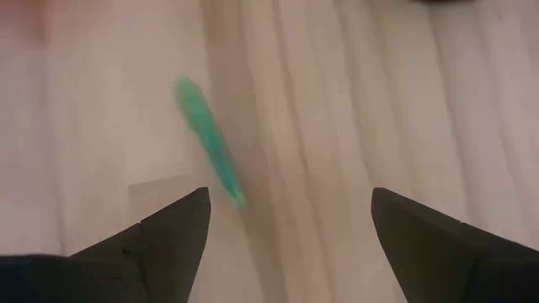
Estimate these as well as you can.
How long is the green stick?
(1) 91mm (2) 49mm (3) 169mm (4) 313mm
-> (1) 91mm
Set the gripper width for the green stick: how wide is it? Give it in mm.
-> 14mm
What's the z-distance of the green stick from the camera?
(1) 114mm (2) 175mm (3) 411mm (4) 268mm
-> (2) 175mm
